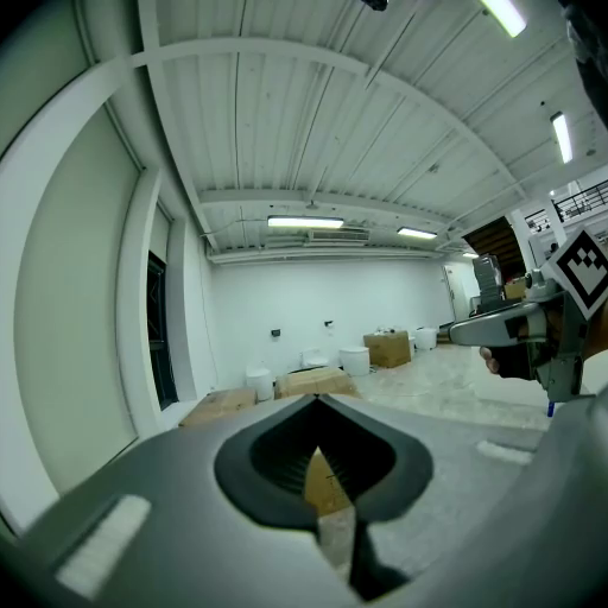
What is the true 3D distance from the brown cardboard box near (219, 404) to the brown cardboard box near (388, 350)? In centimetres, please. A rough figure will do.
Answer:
280cm
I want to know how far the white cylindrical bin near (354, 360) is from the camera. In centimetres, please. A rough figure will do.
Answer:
297cm
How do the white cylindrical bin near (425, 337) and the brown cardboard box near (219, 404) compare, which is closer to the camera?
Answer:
The brown cardboard box
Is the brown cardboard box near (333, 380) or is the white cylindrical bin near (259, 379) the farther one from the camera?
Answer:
The white cylindrical bin
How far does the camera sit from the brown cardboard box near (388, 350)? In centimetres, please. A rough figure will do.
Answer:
303cm
